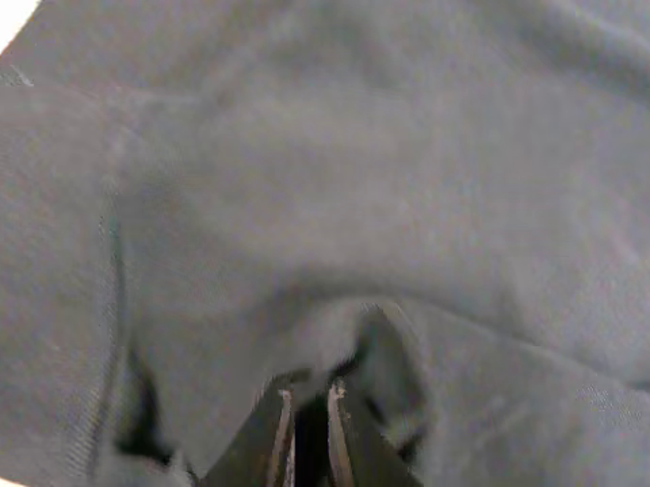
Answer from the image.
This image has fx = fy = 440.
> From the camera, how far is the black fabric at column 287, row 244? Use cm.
13.6 cm
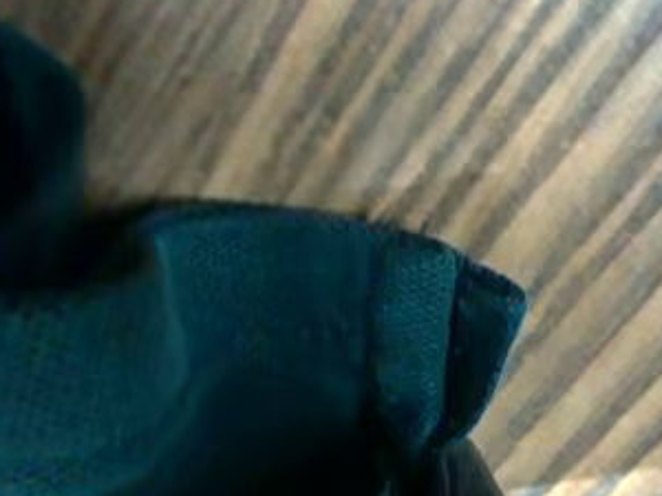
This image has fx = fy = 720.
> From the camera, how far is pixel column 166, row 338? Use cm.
8.5 cm
